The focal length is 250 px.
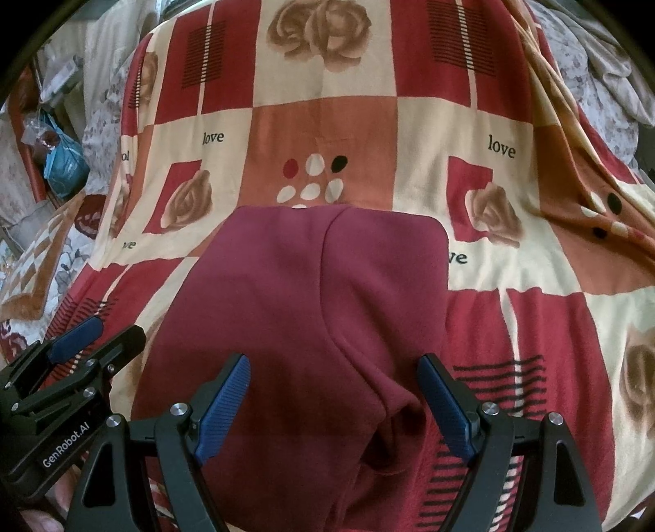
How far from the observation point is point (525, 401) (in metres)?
0.132

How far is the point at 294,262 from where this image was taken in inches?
6.54

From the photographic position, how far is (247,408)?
11.5 centimetres

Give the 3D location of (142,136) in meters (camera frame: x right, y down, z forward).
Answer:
(-0.423, -0.344, 0.373)

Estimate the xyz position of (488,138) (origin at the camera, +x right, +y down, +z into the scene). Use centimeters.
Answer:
(25.3, -23.9, 28.9)

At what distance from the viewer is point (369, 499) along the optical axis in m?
0.100

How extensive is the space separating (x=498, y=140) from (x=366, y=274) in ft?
1.195

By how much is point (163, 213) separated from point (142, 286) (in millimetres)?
197

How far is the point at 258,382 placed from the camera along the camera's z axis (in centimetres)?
12.1

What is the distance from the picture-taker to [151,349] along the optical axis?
0.479 ft

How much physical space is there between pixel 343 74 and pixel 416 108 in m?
0.129

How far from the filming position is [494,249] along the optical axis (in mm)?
249

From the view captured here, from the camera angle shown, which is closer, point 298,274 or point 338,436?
point 338,436

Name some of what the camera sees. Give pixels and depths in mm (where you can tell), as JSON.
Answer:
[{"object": "blue plastic bag", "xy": [66, 164]}, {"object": "maroon garment", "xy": [295, 287], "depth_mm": 152}]

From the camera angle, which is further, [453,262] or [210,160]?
[210,160]

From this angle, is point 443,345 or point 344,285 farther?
point 344,285

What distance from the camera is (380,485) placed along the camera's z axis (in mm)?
102

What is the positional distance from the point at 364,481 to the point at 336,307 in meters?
0.098
